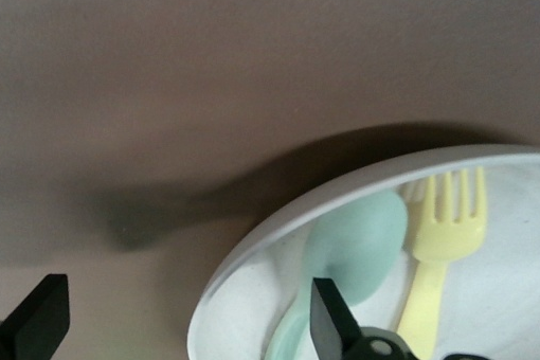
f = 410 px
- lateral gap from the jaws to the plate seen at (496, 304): Right 15.8 centimeters.
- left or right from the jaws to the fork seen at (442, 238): Right.
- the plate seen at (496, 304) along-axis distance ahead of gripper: 4.9 centimeters.
